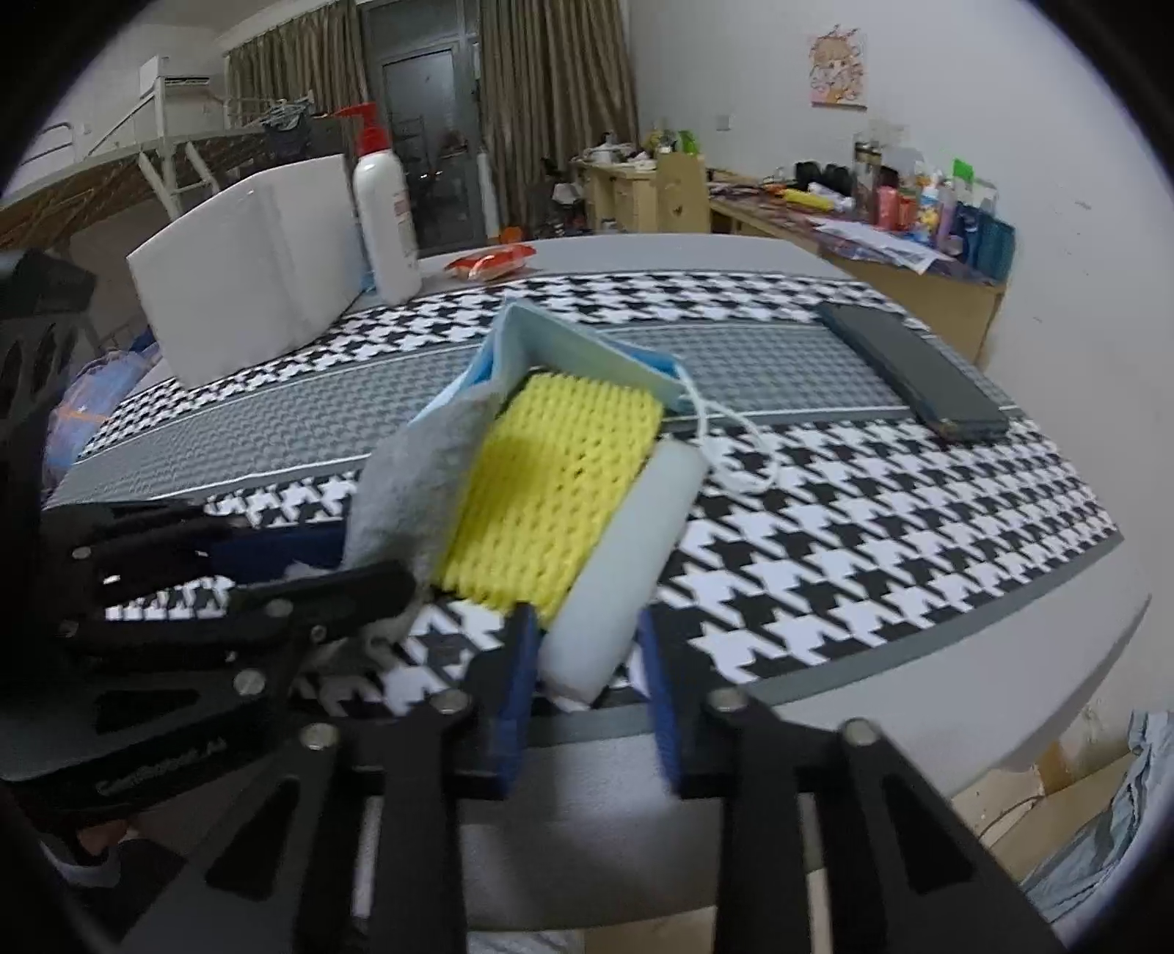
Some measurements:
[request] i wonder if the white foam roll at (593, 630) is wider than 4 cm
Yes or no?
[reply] no
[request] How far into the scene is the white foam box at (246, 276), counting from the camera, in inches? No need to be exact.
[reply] about 10 in
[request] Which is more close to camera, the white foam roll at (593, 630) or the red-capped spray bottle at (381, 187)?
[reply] the white foam roll
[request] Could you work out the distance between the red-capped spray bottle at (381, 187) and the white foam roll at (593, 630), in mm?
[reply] about 368 mm
